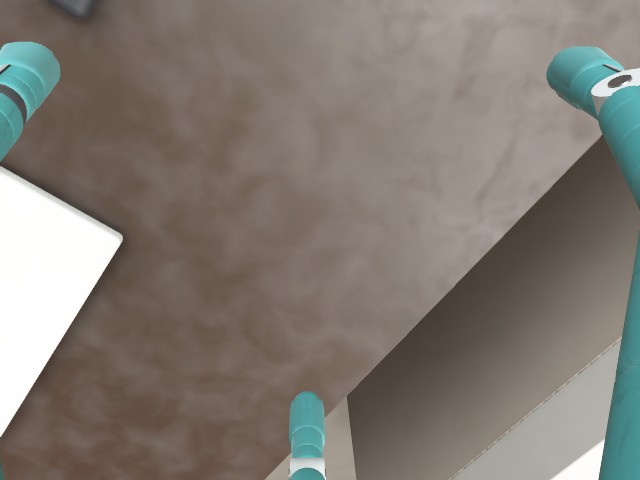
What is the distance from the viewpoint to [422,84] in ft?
1.175

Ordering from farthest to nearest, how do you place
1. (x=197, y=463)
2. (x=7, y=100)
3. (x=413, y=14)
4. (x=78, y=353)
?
(x=197, y=463) > (x=78, y=353) > (x=413, y=14) > (x=7, y=100)

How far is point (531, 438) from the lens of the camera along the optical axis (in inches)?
22.08

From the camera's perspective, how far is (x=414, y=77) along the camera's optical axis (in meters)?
0.356

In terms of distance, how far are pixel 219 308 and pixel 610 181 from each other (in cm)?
56.2

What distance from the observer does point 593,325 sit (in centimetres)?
57.2

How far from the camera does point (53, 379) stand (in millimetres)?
468

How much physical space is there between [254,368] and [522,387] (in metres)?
0.351

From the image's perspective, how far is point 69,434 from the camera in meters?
0.501

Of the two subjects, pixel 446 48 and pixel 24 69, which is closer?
pixel 24 69

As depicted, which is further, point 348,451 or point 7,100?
point 348,451

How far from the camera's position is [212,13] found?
332 millimetres

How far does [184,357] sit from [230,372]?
0.046 metres

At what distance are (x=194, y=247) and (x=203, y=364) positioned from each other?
12.6 centimetres

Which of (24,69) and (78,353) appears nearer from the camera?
(24,69)

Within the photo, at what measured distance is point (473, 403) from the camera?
0.665 m

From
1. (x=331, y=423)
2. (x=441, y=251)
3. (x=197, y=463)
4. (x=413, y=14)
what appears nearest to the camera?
(x=413, y=14)

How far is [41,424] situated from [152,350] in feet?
0.505

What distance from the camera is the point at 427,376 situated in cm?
77.8

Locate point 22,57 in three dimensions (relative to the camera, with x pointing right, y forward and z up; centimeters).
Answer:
(-8.2, 13.4, 5.0)

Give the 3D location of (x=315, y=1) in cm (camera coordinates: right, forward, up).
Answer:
(-0.3, 33.1, 16.2)

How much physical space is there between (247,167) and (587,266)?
478 millimetres

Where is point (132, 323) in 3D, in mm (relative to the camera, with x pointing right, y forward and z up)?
(-170, 443, -76)
